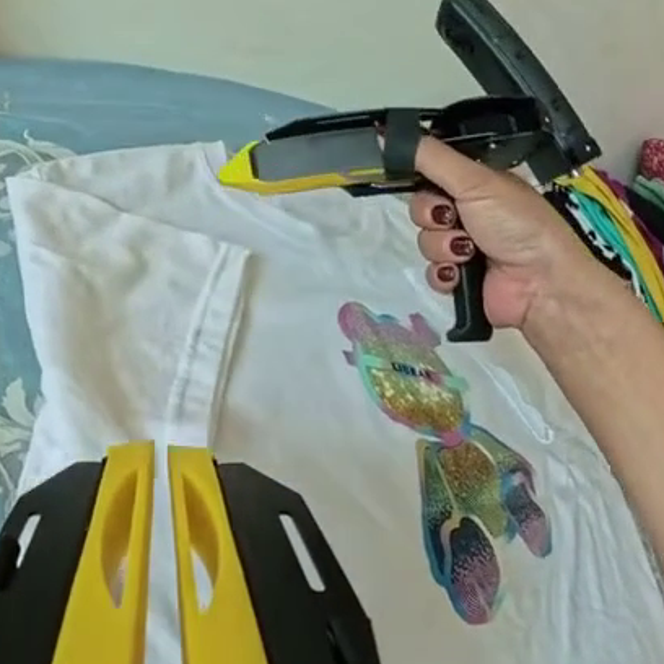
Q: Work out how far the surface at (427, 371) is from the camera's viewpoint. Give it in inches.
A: 17.8 inches
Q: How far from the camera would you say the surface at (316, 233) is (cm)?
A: 51.5 centimeters
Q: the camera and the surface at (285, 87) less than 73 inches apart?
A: Yes
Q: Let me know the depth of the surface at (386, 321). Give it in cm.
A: 47.1 centimeters
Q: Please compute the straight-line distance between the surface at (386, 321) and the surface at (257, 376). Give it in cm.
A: 17.8 centimeters
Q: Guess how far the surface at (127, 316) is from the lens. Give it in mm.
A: 312 millimeters
